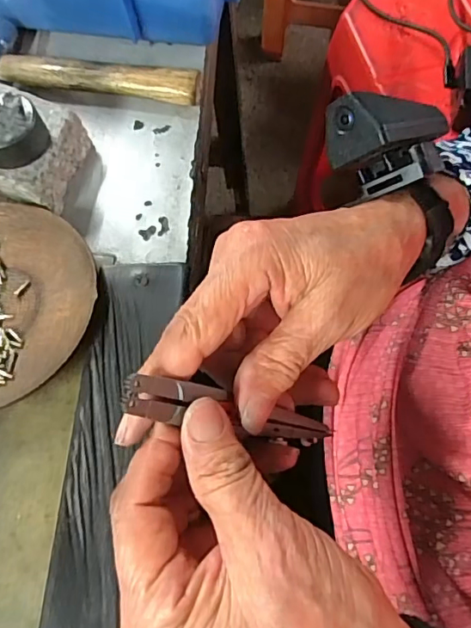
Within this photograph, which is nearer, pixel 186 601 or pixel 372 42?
pixel 186 601

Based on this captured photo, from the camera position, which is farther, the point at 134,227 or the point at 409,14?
the point at 409,14

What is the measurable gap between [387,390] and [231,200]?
816 mm

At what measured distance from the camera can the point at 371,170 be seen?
23.6 centimetres

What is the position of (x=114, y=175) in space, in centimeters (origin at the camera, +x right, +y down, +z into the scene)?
(-7.5, -8.8, 32.6)

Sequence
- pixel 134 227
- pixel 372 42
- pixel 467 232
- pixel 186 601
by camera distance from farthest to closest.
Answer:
pixel 372 42, pixel 134 227, pixel 467 232, pixel 186 601

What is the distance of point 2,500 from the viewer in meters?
0.259

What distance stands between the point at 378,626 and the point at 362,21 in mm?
584

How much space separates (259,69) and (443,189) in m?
1.093

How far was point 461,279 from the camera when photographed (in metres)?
0.266

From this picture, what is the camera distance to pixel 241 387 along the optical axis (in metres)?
0.194

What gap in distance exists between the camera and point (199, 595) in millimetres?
162

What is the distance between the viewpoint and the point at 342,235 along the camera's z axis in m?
0.199

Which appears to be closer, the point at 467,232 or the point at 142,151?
the point at 467,232

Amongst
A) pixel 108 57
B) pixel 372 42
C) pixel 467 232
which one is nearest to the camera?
pixel 467 232

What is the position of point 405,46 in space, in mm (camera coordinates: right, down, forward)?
(187, -294, 530)

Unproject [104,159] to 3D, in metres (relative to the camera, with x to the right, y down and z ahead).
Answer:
(-0.084, -0.101, 0.335)

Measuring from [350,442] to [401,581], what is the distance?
0.084 metres

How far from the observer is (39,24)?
364 mm

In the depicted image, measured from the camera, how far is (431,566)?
0.256 meters

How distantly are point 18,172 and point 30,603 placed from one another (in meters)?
0.215

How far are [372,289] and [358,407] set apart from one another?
0.483 ft

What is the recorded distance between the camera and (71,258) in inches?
11.30
